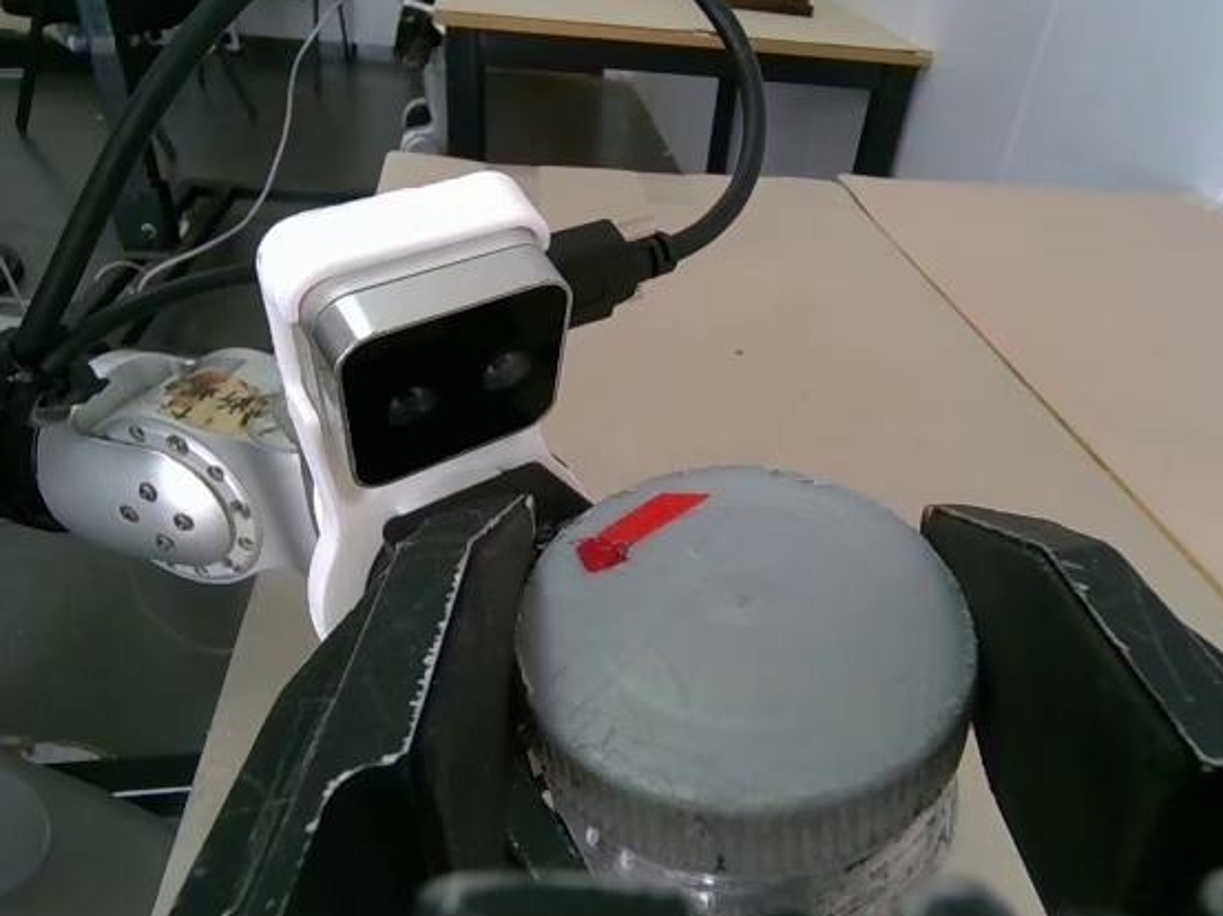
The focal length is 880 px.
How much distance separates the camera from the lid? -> 8.4 cm
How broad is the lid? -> 4.3 cm
